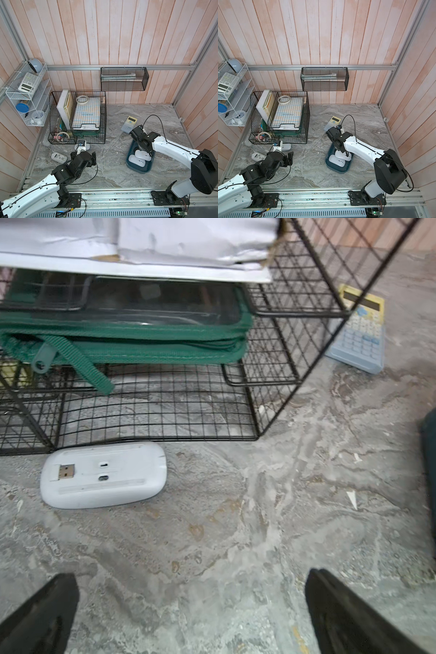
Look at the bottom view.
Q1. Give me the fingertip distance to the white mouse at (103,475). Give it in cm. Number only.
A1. 14.0

